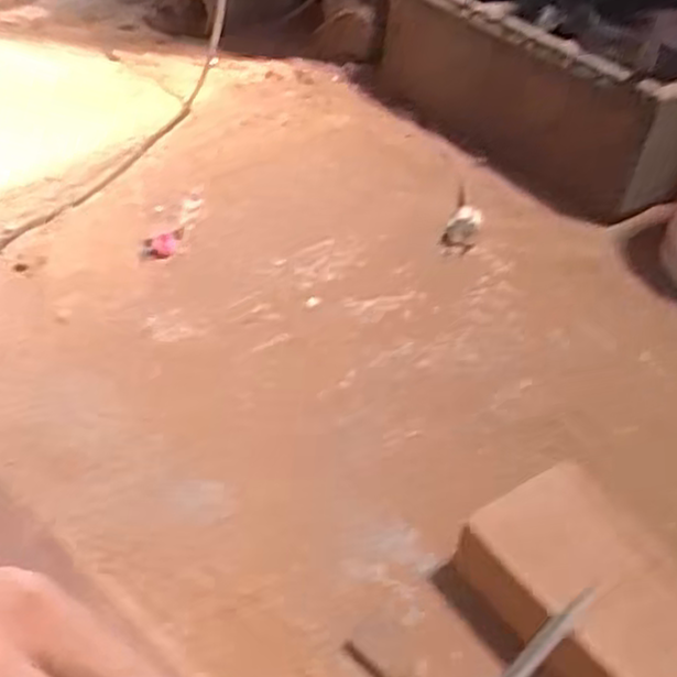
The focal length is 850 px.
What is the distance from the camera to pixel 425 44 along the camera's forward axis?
1213 mm

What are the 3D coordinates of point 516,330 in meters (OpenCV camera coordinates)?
(0.192, -0.008, 0.921)

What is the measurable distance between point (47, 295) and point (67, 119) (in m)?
0.496

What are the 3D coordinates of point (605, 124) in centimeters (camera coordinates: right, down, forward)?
(32.7, -26.1, 104.0)

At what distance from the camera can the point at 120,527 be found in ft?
2.312

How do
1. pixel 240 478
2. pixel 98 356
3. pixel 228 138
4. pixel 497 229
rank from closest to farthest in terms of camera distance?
1. pixel 240 478
2. pixel 98 356
3. pixel 497 229
4. pixel 228 138

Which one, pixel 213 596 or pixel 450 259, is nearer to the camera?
pixel 213 596

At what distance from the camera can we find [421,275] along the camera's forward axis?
96.1 cm

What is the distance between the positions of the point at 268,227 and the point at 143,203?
17.5 cm

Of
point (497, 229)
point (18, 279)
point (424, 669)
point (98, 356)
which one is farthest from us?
point (497, 229)

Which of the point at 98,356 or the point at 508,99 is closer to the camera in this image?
the point at 98,356

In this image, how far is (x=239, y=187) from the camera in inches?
44.03

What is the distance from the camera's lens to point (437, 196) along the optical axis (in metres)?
1.095

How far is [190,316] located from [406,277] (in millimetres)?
243

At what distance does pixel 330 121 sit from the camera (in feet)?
4.137

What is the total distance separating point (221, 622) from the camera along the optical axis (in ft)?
2.132

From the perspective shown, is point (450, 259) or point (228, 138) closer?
point (450, 259)

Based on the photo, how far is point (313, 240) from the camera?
3.294 feet

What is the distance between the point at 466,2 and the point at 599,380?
577 mm

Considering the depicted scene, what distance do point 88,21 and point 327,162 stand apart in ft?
2.281

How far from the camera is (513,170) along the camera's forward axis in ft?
3.861

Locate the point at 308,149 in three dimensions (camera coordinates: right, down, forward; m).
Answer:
(-0.041, -0.263, 1.180)

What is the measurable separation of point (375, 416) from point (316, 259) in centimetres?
24.2
